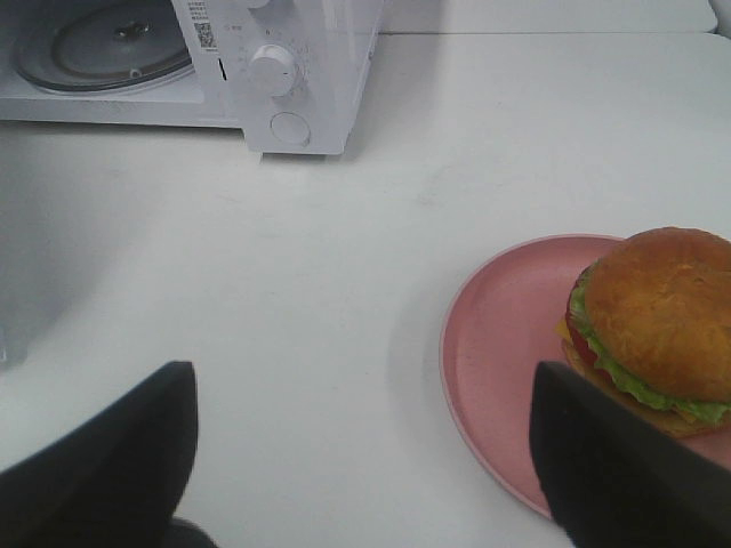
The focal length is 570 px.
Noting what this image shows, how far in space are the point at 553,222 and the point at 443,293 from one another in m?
0.118

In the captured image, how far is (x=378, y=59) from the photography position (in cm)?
65.9

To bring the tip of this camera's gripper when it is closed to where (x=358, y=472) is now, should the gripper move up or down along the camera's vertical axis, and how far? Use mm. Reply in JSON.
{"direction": "down", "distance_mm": 103}

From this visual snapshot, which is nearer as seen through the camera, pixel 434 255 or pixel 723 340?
pixel 723 340

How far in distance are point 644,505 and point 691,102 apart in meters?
0.588

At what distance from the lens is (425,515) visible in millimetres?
333

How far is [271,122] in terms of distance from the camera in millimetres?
510

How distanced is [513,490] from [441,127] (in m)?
0.358

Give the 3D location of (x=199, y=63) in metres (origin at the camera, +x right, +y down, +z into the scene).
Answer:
(-0.138, -0.157, 0.476)

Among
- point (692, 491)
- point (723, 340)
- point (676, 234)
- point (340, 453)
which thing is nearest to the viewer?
point (692, 491)

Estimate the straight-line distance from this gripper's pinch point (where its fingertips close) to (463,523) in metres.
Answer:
0.248

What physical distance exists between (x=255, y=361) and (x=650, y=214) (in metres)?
0.336

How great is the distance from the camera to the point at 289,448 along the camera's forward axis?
0.366m

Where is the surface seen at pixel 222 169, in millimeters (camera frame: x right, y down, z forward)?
(-139, -81, 552)

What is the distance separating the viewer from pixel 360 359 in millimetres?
403

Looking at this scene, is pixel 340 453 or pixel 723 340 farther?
pixel 340 453

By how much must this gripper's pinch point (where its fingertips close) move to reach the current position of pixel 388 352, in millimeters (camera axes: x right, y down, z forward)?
(16, 39, 284)

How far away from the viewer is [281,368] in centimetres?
40.4

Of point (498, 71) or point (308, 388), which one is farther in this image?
point (498, 71)

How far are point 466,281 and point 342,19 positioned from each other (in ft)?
0.812

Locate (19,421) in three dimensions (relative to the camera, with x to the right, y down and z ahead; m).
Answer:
(-0.237, 0.116, 0.394)

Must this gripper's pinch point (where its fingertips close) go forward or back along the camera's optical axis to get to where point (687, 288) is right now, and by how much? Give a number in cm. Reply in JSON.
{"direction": "forward", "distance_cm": 16.7}

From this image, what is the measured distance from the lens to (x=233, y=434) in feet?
1.231

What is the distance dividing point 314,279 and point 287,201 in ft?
0.317

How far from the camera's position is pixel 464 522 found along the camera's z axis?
32.9cm

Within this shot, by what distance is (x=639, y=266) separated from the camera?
0.306 m

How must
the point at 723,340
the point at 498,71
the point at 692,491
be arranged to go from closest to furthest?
the point at 692,491 < the point at 723,340 < the point at 498,71
